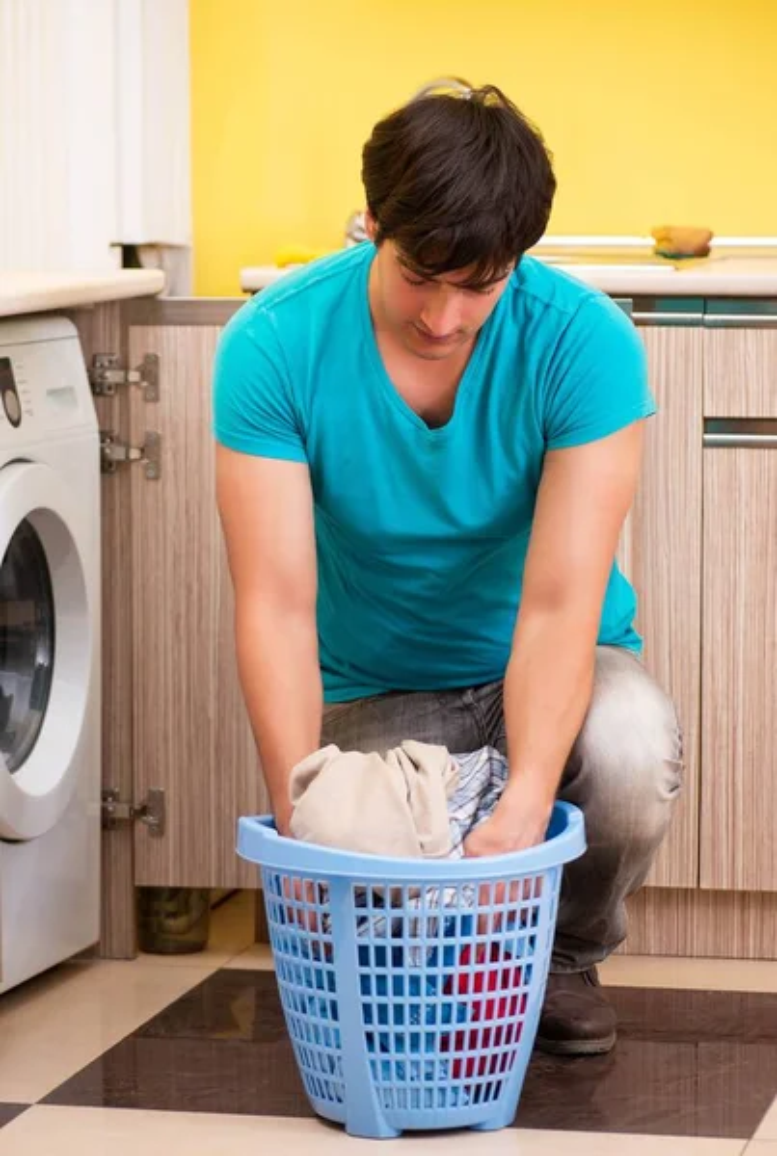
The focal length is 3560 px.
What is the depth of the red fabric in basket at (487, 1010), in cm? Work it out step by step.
Endpoints: (488, 943), (480, 1077)
True span ≈ 14.4 cm
Apparent span = √((488 − 480)² + (1077 − 943)²) = 134 px
Depth = focal length × true span / apparent span = 3560 × 14.4 / 134 = 382.6 cm
